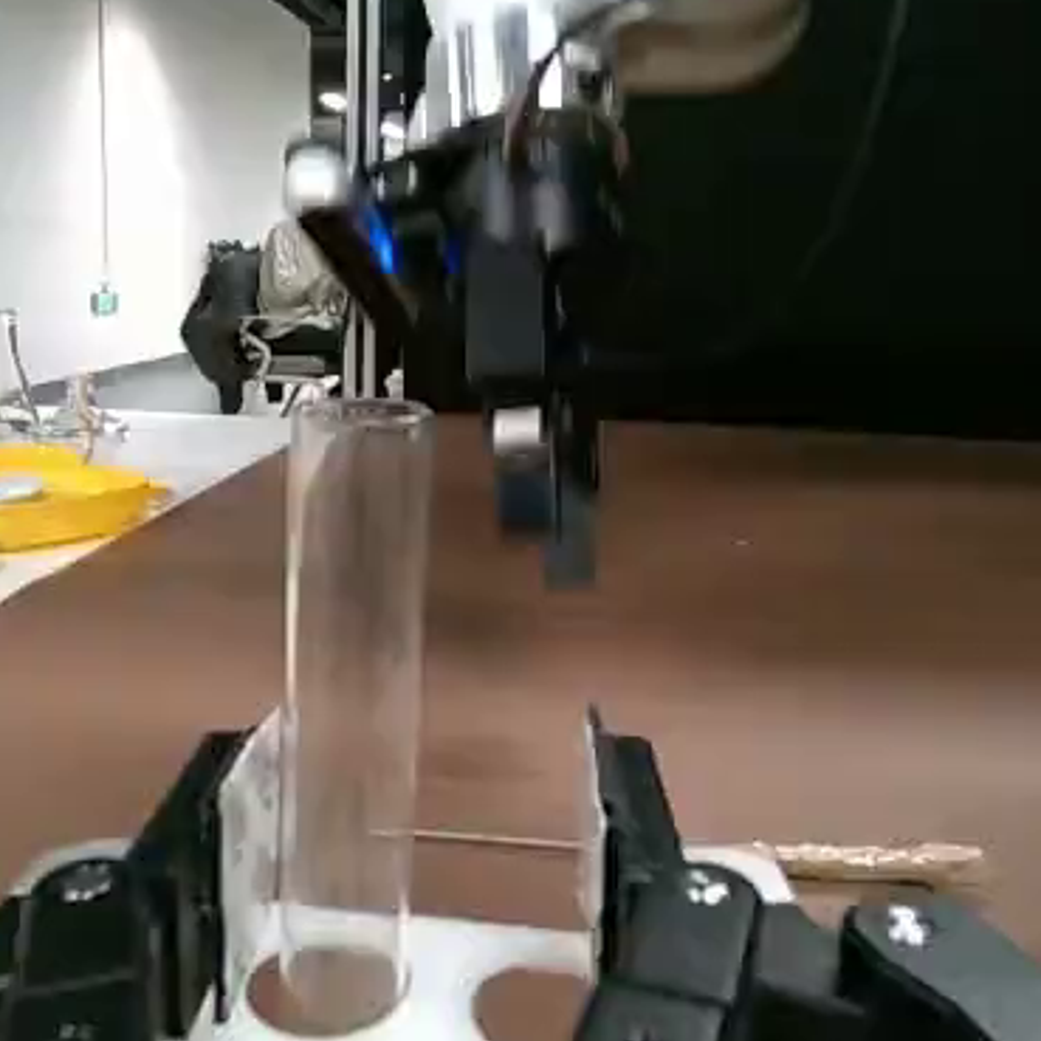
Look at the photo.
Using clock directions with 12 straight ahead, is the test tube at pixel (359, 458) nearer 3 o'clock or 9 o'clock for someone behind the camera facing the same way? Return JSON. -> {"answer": "9 o'clock"}
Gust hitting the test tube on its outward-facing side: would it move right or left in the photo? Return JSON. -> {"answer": "right"}
